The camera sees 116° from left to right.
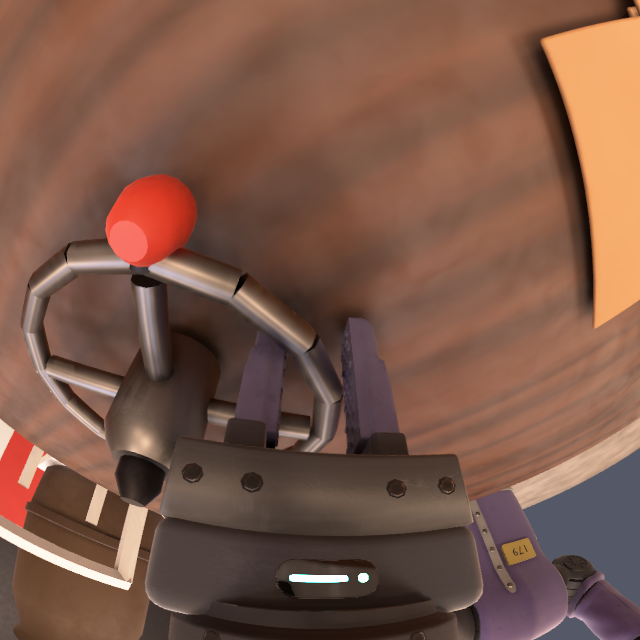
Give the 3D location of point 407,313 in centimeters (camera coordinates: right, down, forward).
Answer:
(3.8, -0.3, 13.2)

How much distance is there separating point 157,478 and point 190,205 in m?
0.097

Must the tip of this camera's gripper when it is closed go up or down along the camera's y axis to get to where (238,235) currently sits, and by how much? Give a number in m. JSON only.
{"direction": "up", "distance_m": 0.034}

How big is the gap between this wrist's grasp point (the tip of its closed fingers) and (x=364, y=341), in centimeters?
2.4

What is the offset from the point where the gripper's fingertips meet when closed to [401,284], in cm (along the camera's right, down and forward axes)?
(3.4, -1.8, -0.7)

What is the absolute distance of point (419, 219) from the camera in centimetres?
10.5

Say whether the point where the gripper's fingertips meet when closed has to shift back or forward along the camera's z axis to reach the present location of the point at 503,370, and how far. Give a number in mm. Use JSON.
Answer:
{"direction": "forward", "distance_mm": 28}

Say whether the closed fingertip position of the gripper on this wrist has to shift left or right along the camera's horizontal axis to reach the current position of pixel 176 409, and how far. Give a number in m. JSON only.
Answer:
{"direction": "left", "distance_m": 0.053}

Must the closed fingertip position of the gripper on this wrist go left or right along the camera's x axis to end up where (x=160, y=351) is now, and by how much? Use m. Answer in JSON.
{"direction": "left", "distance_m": 0.056}

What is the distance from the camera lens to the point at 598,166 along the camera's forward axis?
74 mm

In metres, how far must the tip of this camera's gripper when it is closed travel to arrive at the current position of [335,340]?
0.016

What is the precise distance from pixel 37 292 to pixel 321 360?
0.360 feet

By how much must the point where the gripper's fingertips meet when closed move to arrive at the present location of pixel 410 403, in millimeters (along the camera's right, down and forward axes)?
(54, 45, 44)

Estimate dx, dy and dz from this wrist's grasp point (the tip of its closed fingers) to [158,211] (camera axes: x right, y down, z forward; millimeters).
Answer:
(-39, -31, -62)

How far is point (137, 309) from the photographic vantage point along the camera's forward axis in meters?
0.090

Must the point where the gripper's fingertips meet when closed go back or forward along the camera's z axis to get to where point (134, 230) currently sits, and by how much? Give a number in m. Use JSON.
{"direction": "back", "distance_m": 0.064}

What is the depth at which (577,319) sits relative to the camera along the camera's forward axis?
0.440 feet

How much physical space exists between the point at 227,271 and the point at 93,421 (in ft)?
0.468

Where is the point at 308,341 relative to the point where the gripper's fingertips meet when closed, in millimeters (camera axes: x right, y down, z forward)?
(-2, 3, -31)

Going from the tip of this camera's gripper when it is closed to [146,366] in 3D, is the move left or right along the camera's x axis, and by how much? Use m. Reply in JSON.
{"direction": "left", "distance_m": 0.065}
